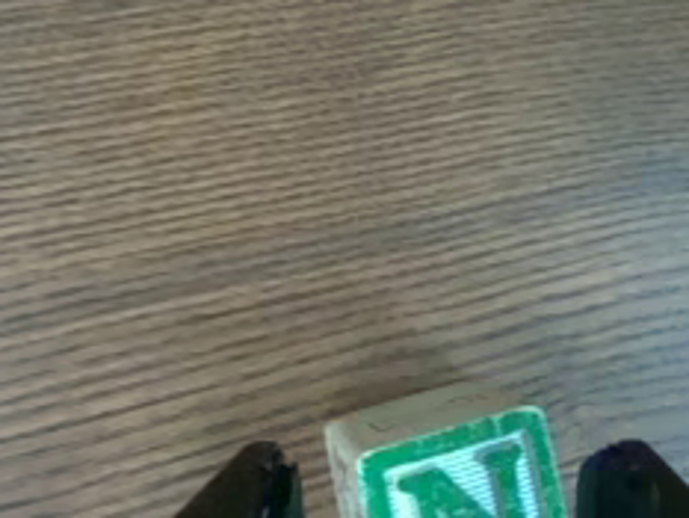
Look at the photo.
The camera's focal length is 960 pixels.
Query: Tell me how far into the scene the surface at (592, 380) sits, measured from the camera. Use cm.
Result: 18.0 cm or so.
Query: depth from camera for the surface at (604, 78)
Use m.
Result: The depth is 0.181 m.
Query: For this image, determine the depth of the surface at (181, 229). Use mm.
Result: The surface at (181, 229) sits about 168 mm away.
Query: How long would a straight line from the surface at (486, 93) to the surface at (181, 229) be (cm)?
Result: Approximately 6.0 cm.
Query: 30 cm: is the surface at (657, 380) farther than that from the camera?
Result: no
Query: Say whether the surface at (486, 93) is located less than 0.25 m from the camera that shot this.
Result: yes
